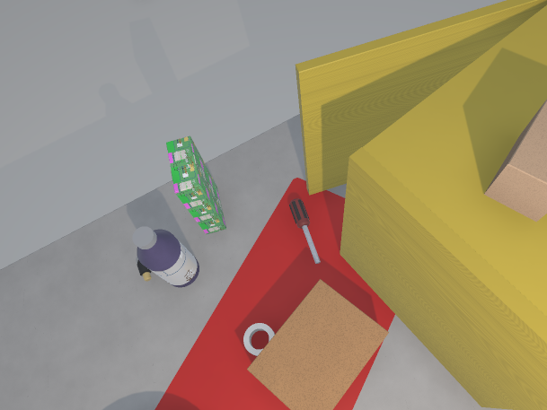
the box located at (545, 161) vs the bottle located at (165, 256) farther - The bottle
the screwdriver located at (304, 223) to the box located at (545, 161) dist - 42.8 centimeters
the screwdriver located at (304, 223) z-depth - 72.1 centimeters
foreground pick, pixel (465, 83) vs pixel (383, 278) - Pixel (465, 83)
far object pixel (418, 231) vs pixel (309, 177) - Pixel (309, 177)
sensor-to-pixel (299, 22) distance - 189.9 centimeters
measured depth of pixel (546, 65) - 44.3 centimeters
